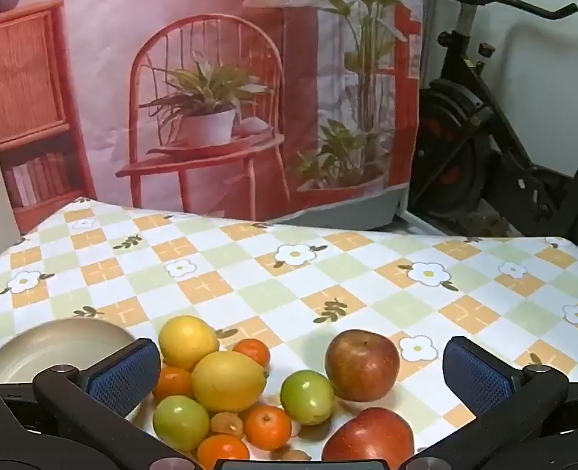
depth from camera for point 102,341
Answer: 0.430 m
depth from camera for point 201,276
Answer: 0.559 m
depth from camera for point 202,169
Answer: 1.119 m
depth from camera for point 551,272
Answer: 0.534 m
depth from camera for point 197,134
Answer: 1.072 m
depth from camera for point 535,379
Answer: 0.079 m
